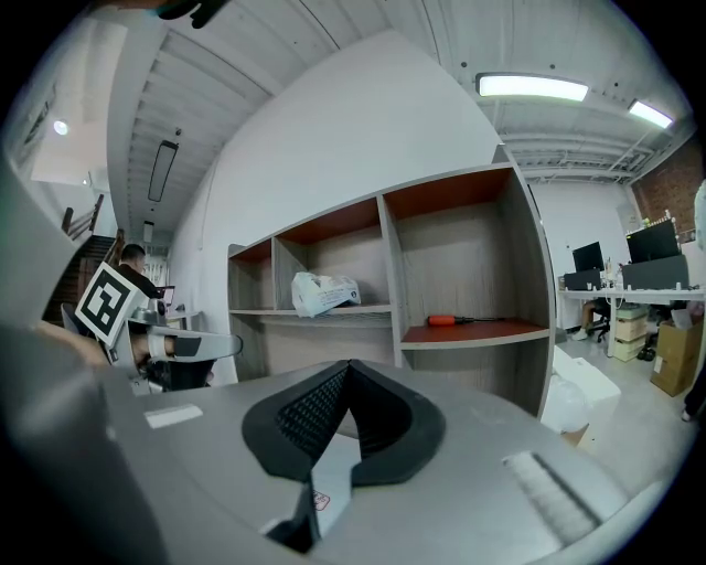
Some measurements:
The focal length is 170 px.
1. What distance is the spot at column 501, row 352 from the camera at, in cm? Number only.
28
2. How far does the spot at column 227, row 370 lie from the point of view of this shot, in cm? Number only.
80
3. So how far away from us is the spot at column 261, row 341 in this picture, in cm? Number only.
64
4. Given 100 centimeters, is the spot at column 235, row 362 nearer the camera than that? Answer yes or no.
yes
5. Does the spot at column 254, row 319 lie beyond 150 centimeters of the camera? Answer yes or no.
no
